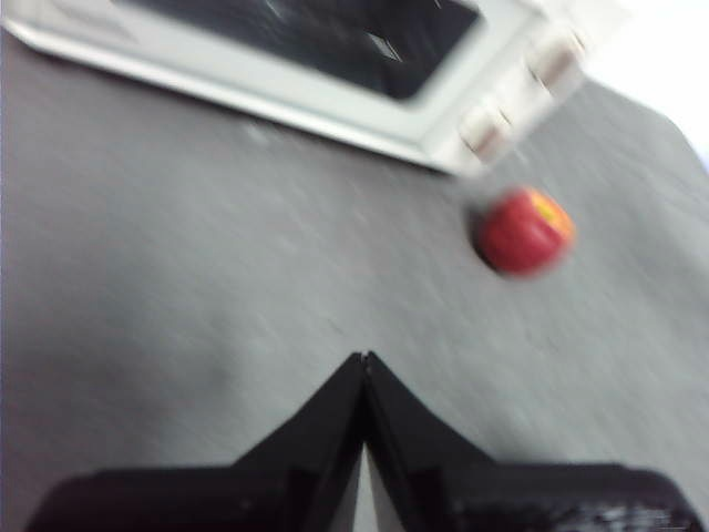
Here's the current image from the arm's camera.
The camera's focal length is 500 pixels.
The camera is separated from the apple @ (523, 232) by 16.4 inches.
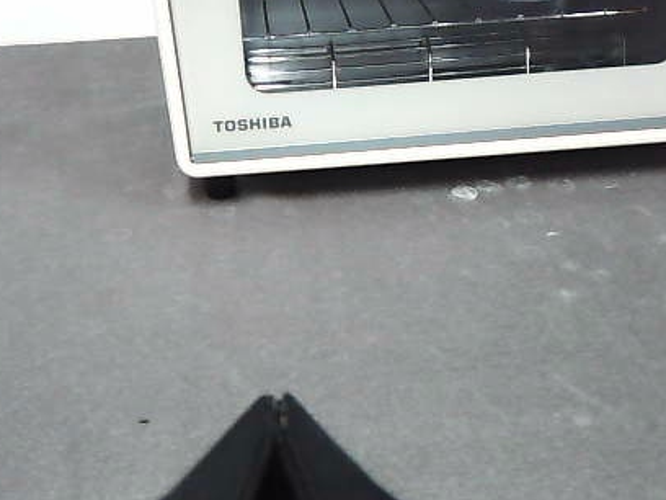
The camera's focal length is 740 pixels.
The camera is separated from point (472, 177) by 17.8 inches.
